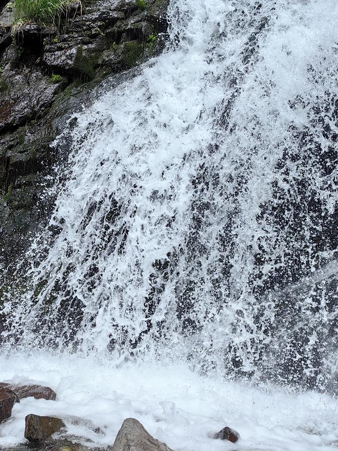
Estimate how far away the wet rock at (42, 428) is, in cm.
359.4
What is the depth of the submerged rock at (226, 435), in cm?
391.6
